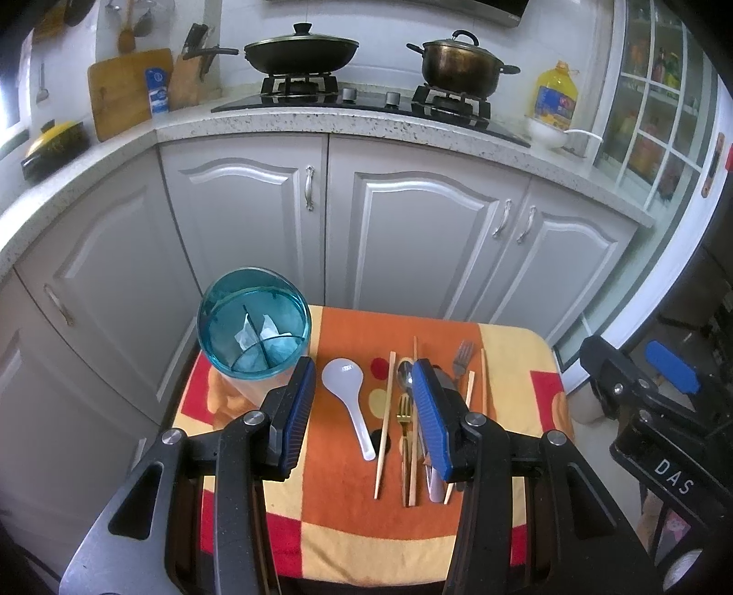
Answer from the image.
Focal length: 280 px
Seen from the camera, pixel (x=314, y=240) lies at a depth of 69.4 centimetres.
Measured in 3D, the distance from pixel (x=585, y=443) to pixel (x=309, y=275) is 121.6 centimetres.
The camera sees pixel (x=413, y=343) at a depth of 42.5 centimetres.
